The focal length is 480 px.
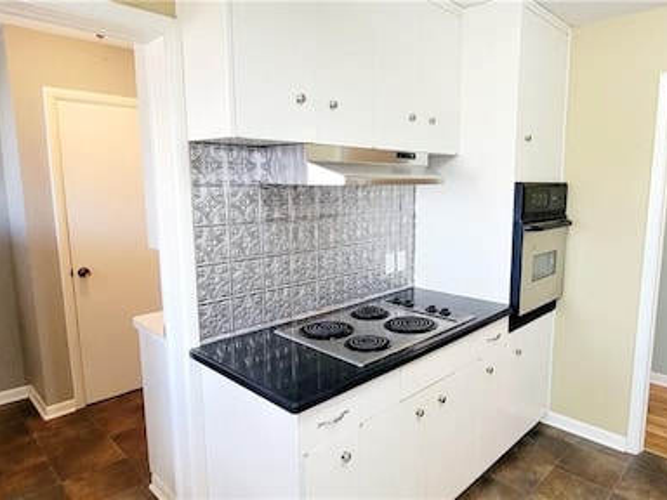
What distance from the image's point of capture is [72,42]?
305 centimetres

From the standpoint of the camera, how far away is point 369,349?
5.95 ft

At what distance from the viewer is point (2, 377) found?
11.3ft

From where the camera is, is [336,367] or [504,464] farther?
[504,464]

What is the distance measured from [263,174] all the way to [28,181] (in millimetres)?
1751

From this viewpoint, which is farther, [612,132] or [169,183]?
[612,132]

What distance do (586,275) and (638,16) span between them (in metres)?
1.37

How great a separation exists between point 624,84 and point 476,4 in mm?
876

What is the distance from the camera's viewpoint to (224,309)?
80.8 inches

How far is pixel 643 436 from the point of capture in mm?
2534

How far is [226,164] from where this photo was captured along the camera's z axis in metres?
2.00

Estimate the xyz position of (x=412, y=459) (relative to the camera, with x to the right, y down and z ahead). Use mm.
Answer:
(321, 834, 1880)

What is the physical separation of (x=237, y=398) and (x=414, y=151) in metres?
1.30

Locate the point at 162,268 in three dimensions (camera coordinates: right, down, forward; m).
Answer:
(-0.66, 0.07, 1.95)

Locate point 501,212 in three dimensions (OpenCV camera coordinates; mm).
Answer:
(844, -187, 2312)

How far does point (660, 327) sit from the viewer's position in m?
3.28

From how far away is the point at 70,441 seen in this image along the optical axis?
294 cm

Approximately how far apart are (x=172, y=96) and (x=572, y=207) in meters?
2.13

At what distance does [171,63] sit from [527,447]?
261cm

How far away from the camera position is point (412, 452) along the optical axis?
1877 mm

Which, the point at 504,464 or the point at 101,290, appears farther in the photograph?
the point at 101,290

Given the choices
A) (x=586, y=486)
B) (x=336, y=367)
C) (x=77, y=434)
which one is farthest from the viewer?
(x=77, y=434)

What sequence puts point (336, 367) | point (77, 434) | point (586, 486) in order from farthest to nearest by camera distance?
point (77, 434) → point (586, 486) → point (336, 367)
